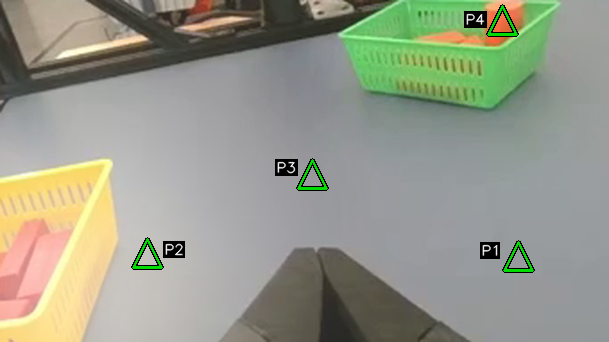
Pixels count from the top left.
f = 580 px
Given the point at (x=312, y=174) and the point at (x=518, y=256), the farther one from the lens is the point at (x=312, y=174).
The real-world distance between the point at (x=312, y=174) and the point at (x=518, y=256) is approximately 15.6 centimetres.
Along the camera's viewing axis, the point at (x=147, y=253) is 36.3 centimetres out.
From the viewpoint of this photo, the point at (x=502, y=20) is 48.0 centimetres away.
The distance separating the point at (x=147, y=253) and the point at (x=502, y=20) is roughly 33.4 centimetres.
